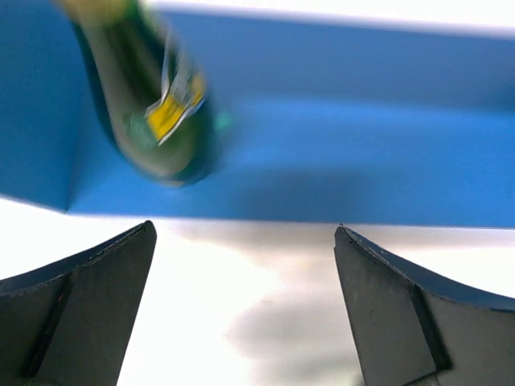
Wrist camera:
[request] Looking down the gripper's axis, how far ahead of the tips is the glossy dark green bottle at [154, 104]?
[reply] 4.5 cm
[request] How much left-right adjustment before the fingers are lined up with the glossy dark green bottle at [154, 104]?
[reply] 4.3 cm to the left
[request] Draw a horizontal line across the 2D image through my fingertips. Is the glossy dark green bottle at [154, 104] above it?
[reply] yes
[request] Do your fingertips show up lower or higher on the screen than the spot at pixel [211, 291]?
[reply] higher
